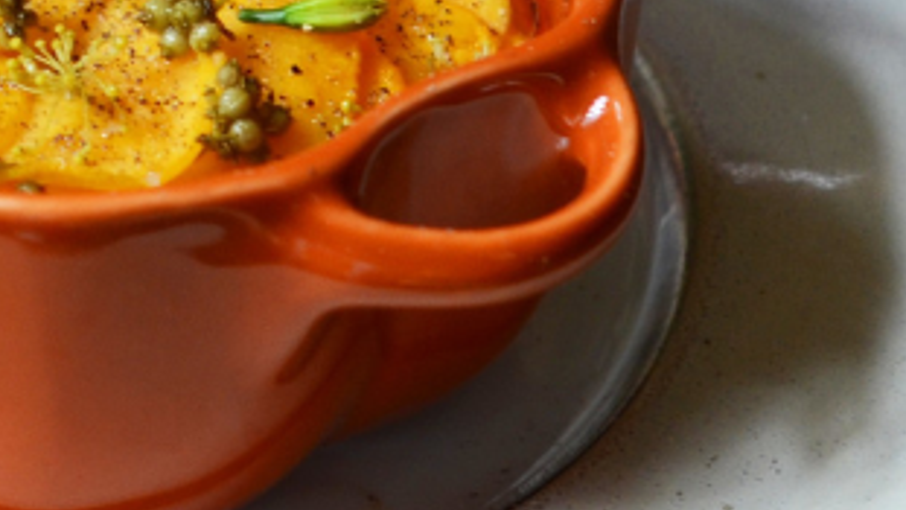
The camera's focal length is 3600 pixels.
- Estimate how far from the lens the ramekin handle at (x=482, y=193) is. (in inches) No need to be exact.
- 15 in
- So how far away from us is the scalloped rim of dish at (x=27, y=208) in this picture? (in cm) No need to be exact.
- 35 cm
